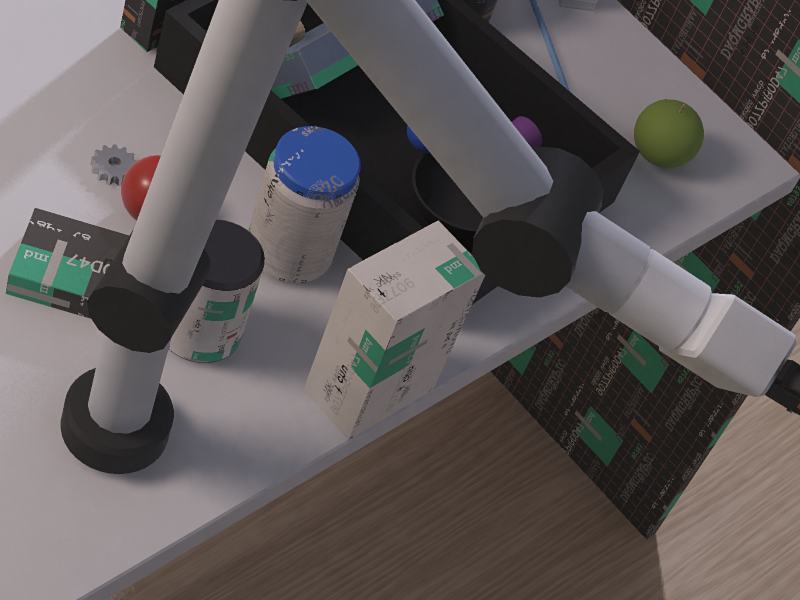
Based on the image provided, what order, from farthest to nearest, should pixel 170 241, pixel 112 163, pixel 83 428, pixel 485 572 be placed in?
pixel 485 572 → pixel 112 163 → pixel 83 428 → pixel 170 241

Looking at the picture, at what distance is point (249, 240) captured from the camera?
1.636 m

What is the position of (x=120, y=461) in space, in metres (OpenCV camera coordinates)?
(-0.222, 0.128, 1.579)

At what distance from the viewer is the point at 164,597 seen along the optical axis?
258.0cm

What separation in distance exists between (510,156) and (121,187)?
589 millimetres

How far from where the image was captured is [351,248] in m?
1.803

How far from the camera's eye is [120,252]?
4.807ft

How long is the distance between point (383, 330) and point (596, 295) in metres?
0.316

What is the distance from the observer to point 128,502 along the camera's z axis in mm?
1584

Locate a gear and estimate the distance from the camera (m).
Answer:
(109, 158), 1.786 m

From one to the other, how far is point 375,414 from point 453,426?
47.21 inches

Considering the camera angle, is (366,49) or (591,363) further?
(591,363)

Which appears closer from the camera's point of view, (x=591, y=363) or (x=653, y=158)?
(x=653, y=158)

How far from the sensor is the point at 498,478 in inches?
111.33

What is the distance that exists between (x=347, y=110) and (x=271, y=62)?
0.656 metres

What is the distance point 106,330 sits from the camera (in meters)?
1.469

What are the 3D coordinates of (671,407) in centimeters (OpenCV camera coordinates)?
(36.5, 14.4, 266.6)

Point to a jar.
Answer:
[305,202]

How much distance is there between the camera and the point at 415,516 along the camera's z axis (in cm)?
275.3
